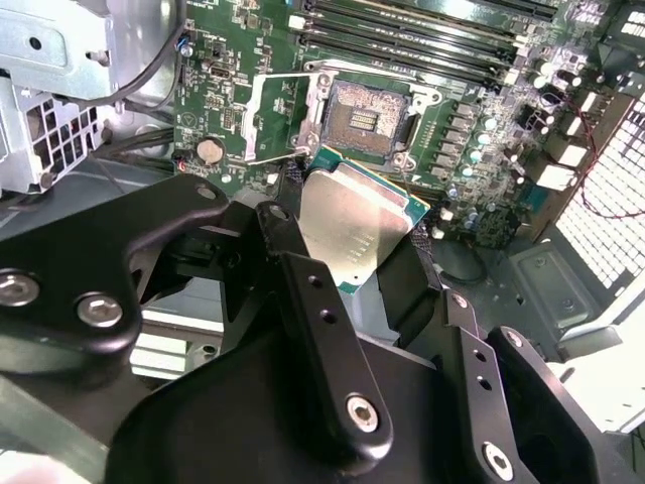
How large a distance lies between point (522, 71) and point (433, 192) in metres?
0.109

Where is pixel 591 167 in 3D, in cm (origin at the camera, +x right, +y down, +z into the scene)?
(19.3, -5.1, 28.2)

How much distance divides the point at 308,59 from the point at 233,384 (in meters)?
0.263

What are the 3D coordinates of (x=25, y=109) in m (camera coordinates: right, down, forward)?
(-0.174, -0.077, 0.232)

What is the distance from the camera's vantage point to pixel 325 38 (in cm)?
27.0

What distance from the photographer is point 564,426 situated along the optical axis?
9.0cm

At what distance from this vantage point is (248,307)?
10.0 centimetres

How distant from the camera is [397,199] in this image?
147 mm

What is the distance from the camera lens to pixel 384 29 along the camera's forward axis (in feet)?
0.872

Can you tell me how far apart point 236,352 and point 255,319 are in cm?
2.3

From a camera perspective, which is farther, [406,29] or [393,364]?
[406,29]

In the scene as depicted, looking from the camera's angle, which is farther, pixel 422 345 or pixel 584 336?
pixel 584 336

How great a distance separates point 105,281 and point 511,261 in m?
0.313

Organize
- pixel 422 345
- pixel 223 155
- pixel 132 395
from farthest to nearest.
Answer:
pixel 223 155, pixel 422 345, pixel 132 395

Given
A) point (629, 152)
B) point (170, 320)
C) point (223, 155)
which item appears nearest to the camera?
point (170, 320)

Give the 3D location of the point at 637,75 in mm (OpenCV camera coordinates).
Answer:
(204, -106, 255)

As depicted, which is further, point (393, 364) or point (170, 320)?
point (170, 320)

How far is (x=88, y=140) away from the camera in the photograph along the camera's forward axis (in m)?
0.308

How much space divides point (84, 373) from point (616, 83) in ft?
1.127

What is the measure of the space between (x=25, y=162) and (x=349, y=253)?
223mm

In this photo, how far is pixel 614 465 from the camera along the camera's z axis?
8.3 centimetres

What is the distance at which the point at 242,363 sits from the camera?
2.74 inches

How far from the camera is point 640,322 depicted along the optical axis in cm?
23.0
